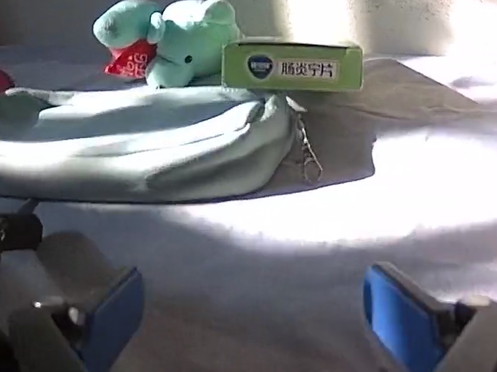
if the fingers only open to 1 cm, is the green packet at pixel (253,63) narrow enough for them?
a) No
b) Yes
a
The mint-green plush bear at pixel (188,33) needs to end up where the green packet at pixel (253,63) is; how far left/right, up/down and forward/back should it go by the camera's axes?
a) 4.9 cm right, 3.7 cm down, 8.7 cm back
b) 4.9 cm left, 3.7 cm up, 8.7 cm back
c) 4.9 cm left, 3.7 cm down, 8.7 cm back
d) 4.9 cm right, 3.7 cm up, 8.7 cm back
a
